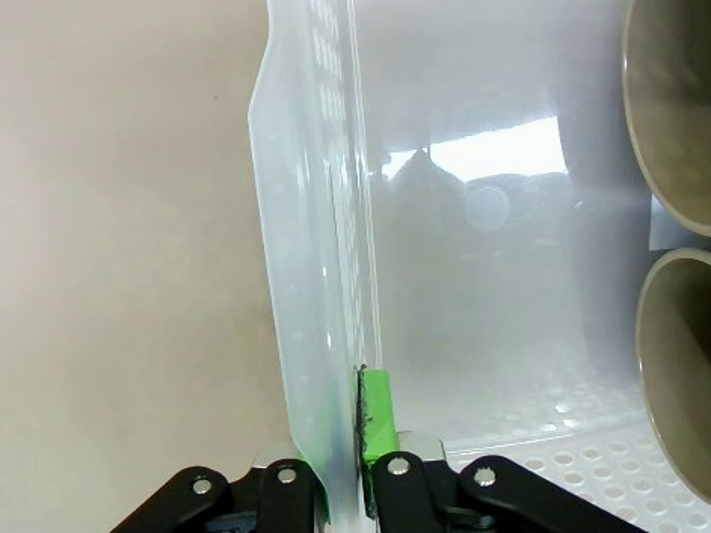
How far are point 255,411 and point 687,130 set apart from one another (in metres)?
0.196

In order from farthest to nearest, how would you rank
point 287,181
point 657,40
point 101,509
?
point 101,509
point 657,40
point 287,181

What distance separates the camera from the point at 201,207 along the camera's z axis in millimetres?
189

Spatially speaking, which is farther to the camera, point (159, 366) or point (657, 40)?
point (159, 366)

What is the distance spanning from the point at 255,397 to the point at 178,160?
9.7 centimetres

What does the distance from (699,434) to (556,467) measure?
6.5 centimetres

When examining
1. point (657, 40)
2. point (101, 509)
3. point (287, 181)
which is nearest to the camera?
point (287, 181)

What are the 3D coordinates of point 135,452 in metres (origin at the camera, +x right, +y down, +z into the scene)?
(-0.096, 0.083, 0.220)

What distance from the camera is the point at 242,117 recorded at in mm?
180

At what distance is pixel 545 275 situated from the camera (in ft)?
0.669

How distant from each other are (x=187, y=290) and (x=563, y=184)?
146mm

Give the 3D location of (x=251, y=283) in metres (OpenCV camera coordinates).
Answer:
(-0.038, 0.006, 0.198)

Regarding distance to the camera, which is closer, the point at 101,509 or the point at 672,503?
the point at 672,503

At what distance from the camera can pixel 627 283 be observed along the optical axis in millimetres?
207

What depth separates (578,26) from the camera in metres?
0.175

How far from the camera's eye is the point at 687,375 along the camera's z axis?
17.8 centimetres

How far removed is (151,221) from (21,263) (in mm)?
61

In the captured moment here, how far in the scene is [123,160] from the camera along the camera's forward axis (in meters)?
0.181

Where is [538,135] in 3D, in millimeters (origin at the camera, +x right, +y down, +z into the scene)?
(67, -47, 187)

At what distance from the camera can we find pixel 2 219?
0.606ft

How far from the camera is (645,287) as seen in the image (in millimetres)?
177

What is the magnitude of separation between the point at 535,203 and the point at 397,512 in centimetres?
13.7
